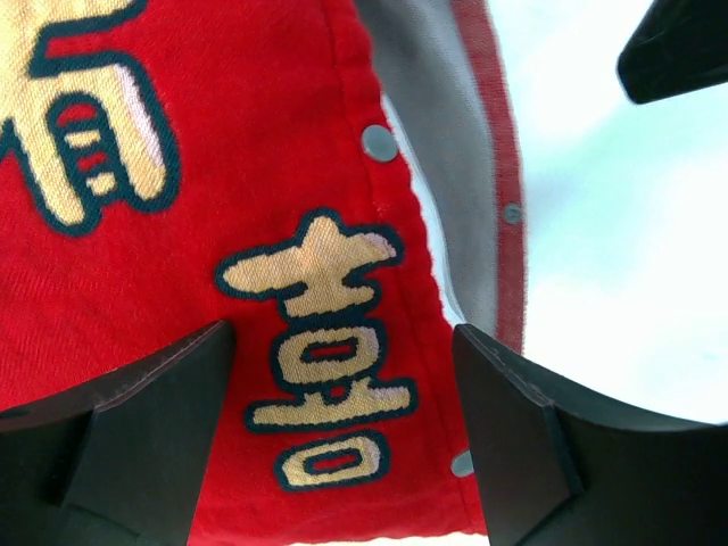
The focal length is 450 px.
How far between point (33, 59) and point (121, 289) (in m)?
0.068

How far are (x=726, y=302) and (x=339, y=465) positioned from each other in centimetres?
22.9

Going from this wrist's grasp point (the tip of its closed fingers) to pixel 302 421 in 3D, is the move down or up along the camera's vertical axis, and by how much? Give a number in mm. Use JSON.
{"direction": "down", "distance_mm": 33}

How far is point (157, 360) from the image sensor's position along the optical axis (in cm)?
10.6

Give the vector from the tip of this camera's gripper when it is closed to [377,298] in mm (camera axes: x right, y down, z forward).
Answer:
(12, -11, 4)

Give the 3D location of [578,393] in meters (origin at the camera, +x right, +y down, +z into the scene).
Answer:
(0.043, 0.022, 0.087)

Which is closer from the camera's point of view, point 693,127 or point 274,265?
point 274,265

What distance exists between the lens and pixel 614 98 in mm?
234

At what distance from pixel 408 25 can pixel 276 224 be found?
165mm

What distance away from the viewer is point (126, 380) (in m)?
0.093

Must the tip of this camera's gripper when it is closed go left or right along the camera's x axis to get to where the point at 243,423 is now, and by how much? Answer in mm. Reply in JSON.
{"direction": "left", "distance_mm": 34}

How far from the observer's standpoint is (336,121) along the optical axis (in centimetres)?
14.7

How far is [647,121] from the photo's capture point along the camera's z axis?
0.762 feet

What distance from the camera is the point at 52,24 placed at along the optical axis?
0.122m

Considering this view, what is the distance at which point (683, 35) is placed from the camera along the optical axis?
0.090 m

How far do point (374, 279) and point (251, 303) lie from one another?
0.042 m

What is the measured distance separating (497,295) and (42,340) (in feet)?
0.734

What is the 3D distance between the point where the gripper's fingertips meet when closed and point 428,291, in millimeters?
34

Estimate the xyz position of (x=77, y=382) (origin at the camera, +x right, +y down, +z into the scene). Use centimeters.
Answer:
(-8.7, 3.2, 13.6)

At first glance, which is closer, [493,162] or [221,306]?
[221,306]

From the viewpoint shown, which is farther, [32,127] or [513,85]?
[513,85]

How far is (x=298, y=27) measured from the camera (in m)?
0.140

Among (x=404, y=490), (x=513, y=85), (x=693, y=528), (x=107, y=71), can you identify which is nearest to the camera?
(x=693, y=528)

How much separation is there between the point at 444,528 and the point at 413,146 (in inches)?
7.74

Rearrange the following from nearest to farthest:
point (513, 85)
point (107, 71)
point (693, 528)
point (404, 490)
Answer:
point (693, 528)
point (107, 71)
point (404, 490)
point (513, 85)

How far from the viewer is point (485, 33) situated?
239 millimetres

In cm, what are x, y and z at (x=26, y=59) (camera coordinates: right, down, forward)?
(-9.3, -6.1, 12.2)
